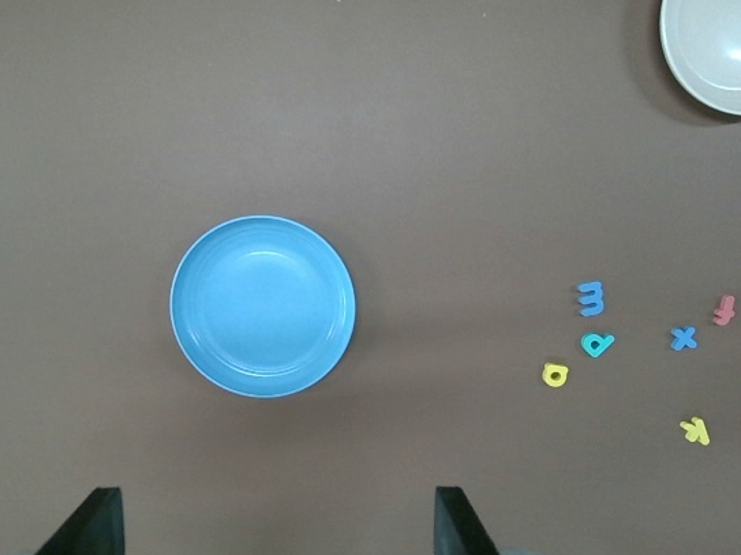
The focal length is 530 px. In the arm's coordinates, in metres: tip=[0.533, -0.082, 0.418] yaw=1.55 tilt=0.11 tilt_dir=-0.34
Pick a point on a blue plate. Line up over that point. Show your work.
Blue plate: at (262, 296)
Going straight down, the gripper lands at: (317, 282)
Gap right in the picture ≈ -0.061 m
Gap up in the picture ≈ -0.015 m
Picture right, in the arm's axes = (cos(yaw), sin(yaw)) = (cos(1.55), sin(1.55)) = (0.021, 1.000)
Picture up, in the arm's axes = (-sin(yaw), cos(yaw)) = (-1.000, 0.021)
Move = gap right × picture right + gap up × picture up = -0.061 × (0.021, 1.000) + (-0.015) × (-1.000, 0.021) = (0.014, -0.061) m
Goal = tip + move = (0.533, -0.082) + (0.014, -0.061) = (0.547, -0.143) m
Distance to move = √(0.014² + (-0.061)²) = 0.063 m
Lined up before the move (within 0.02 m)? 0.063 ≥ 0.02, so no
